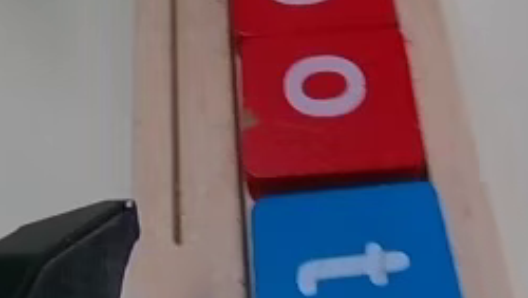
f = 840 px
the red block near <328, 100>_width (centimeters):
3.2
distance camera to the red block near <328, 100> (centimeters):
15.4
